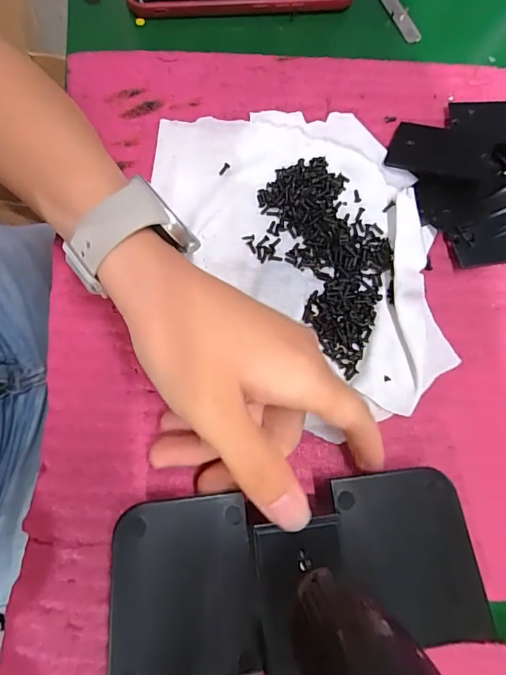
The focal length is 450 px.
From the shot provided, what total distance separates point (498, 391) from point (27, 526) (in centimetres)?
25.2

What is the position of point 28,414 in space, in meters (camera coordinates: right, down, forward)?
(-0.211, 0.066, 0.419)

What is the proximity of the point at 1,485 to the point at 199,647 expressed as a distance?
272 mm

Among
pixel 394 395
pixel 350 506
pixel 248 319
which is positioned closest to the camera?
pixel 248 319

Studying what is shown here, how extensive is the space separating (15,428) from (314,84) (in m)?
0.39

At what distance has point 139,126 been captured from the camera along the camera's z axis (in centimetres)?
25.9

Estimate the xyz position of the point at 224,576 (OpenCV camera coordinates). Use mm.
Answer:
(-14, 100, 218)

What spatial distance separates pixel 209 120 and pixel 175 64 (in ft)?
0.17

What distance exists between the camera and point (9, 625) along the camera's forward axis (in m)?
0.22

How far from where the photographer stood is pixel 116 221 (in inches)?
7.17

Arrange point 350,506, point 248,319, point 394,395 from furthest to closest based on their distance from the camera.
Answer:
point 394,395 → point 350,506 → point 248,319

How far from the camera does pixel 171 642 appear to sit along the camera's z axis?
21.2 centimetres

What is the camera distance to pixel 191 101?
0.866ft

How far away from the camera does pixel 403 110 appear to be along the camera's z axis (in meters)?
0.28

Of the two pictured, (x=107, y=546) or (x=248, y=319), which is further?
(x=107, y=546)

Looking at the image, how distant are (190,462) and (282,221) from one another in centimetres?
14.0

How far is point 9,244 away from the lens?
1.539 feet

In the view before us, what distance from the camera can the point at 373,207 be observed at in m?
0.27

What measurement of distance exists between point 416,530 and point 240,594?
8.2 cm

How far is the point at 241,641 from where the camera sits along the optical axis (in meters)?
0.22

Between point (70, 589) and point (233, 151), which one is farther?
point (233, 151)

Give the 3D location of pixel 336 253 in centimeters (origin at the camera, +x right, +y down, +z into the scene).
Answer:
(4.7, -5.1, 25.5)
